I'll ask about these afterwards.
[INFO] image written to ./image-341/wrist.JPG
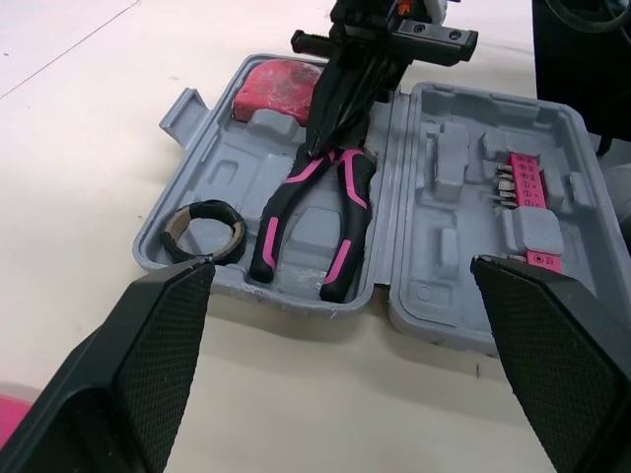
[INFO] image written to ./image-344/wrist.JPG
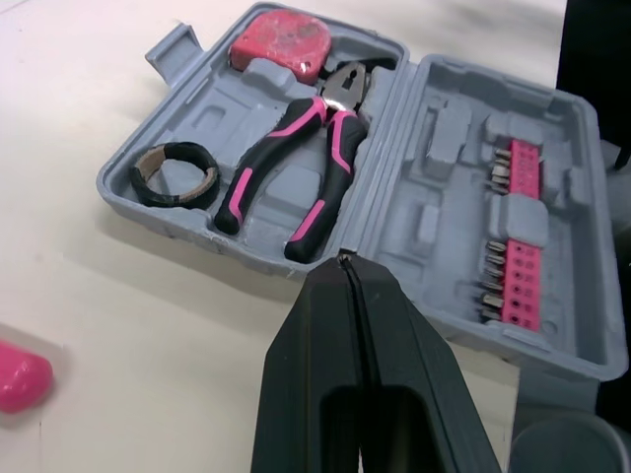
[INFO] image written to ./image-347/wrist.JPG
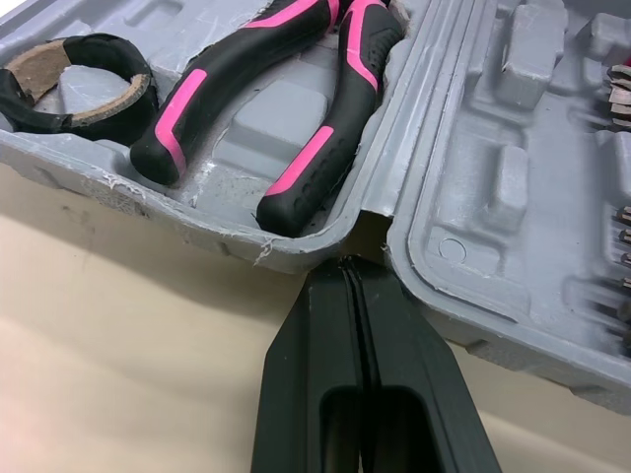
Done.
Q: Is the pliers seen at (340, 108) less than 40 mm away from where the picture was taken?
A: Nope.
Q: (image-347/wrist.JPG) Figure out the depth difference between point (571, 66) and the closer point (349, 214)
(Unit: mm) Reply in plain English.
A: The distance from the camera to point (571, 66) minus the distance to point (349, 214) comes out to 68 mm.
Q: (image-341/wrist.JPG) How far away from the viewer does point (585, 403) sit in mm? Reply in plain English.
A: Point (585, 403) sits 61 mm from the camera.
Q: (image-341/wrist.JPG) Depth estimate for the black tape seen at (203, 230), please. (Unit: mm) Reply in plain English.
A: The range from the camera to the black tape seen at (203, 230) is 208 mm.
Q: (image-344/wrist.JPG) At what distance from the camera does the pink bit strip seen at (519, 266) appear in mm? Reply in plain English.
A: Looking through the camera, the pink bit strip seen at (519, 266) is about 185 mm away.
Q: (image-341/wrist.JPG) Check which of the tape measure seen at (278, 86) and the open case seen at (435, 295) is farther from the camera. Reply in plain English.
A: Of the tape measure seen at (278, 86) and the open case seen at (435, 295), the camera is farther from the tape measure.
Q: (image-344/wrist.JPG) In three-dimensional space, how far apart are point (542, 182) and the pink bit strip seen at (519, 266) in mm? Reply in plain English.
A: Straight-line distance, point (542, 182) to the pink bit strip seen at (519, 266): 64 mm.
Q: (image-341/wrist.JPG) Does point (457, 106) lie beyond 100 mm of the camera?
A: Yep.
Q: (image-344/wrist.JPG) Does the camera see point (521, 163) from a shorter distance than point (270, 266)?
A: Nope.
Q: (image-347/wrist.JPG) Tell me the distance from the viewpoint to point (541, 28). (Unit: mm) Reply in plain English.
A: Point (541, 28) appears at a camera distance of 142 mm.
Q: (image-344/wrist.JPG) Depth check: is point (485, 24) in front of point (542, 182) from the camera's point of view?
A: Nope.
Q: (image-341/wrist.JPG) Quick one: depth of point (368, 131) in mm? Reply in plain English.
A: From where the picture was taken, point (368, 131) is about 253 mm away.
